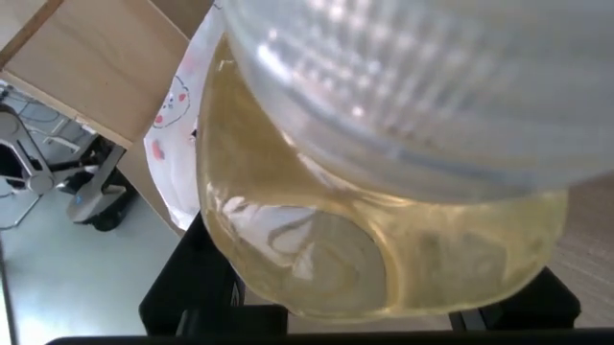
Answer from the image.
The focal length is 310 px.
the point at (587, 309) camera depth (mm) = 234
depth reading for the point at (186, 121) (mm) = 441
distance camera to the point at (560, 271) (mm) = 250
